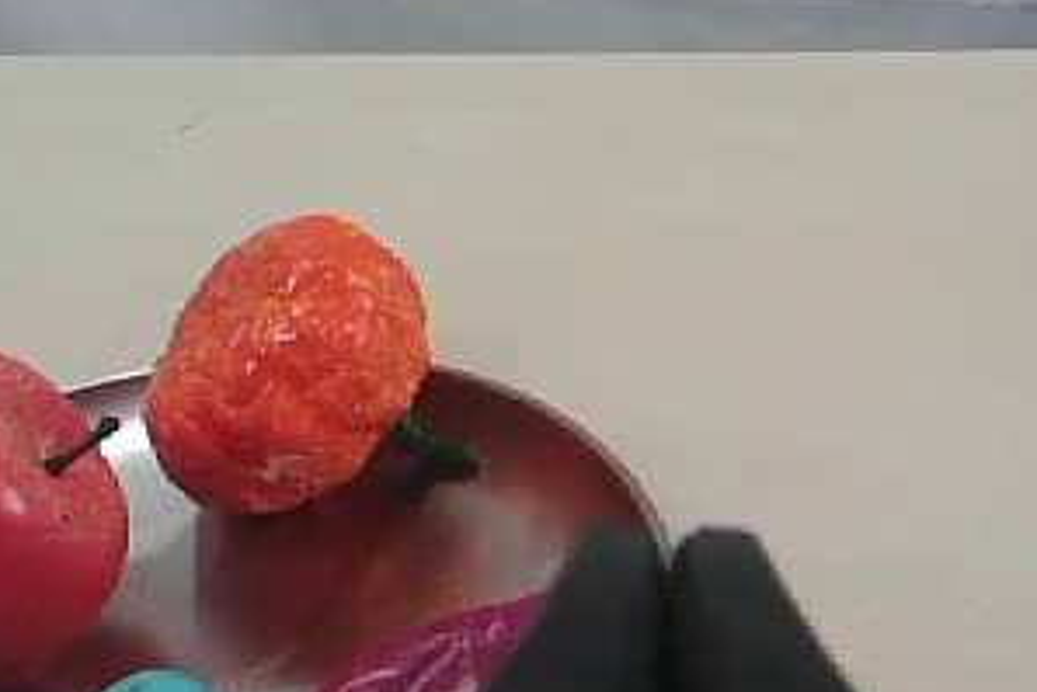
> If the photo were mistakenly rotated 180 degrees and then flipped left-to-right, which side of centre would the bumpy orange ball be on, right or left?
Left
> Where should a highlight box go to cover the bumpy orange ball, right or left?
Left
